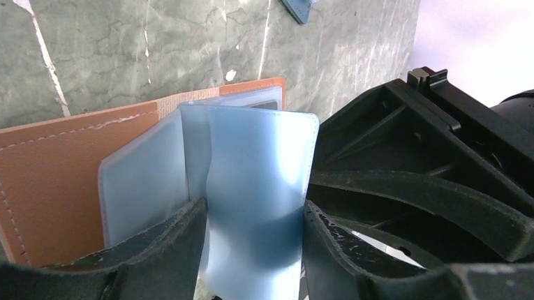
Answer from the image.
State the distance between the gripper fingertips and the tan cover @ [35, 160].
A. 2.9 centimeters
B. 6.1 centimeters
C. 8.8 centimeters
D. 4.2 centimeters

C. 8.8 centimeters

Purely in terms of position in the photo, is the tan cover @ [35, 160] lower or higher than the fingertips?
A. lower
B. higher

B. higher

